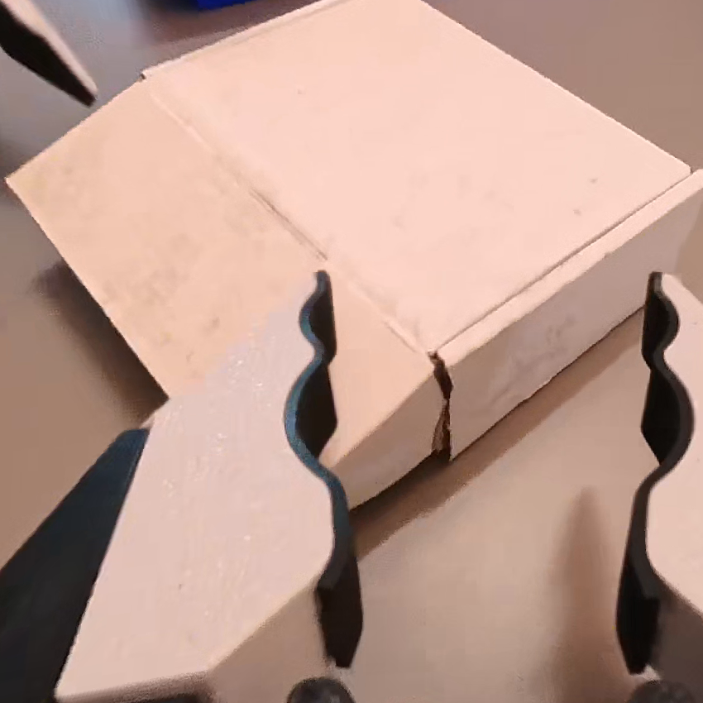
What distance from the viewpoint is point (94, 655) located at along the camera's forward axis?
7.0 cm

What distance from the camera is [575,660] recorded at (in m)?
0.162

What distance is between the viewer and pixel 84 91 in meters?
0.244

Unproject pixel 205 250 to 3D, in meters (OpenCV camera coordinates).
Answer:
(-0.036, -0.028, 0.194)

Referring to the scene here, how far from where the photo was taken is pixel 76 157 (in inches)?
8.95

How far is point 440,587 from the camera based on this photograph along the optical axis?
0.585 feet

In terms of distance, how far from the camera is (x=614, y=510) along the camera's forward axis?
181 millimetres

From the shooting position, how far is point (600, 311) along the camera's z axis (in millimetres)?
190

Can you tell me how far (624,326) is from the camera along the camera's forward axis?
0.215 m

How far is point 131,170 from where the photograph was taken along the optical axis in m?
0.216
